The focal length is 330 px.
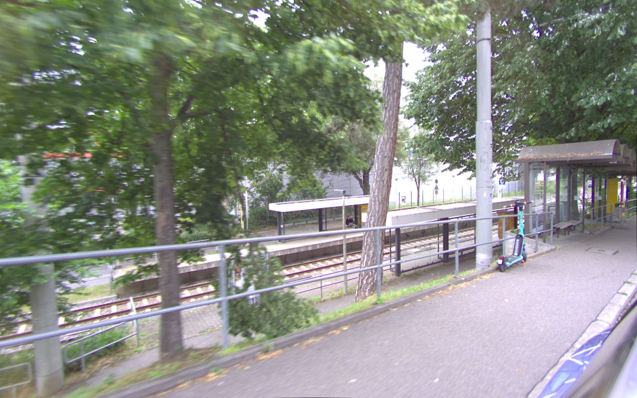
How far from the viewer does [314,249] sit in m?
23.5

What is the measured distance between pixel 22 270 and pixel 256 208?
2753cm

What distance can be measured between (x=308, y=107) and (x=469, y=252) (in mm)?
17990

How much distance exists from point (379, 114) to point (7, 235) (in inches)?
155

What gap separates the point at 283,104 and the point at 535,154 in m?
8.77

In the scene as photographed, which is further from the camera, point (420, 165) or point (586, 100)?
point (420, 165)

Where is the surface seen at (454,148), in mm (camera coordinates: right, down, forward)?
(6298, -2011, 14772)

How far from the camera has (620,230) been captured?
12.4 m

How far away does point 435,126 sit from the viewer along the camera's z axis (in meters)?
16.3

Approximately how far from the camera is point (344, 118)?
3446mm

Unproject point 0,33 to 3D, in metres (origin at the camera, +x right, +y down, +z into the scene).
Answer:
(-1.59, -0.79, 1.66)

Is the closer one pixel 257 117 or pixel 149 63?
pixel 149 63

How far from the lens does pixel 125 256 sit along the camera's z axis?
956 inches

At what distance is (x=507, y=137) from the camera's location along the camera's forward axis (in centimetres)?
1717

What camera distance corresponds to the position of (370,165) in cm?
476

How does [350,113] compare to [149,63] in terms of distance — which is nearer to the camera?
[149,63]

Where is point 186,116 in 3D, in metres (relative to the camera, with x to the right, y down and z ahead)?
(-1.32, -0.78, 3.41)

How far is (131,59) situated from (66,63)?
111 cm

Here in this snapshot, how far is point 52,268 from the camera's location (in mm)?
9232

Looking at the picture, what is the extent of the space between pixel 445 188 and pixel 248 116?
58441 millimetres

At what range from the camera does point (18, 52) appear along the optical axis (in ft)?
5.90

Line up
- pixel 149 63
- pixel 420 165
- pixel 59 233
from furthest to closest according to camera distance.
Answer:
pixel 420 165 > pixel 59 233 > pixel 149 63

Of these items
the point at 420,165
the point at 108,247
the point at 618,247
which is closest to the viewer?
the point at 108,247
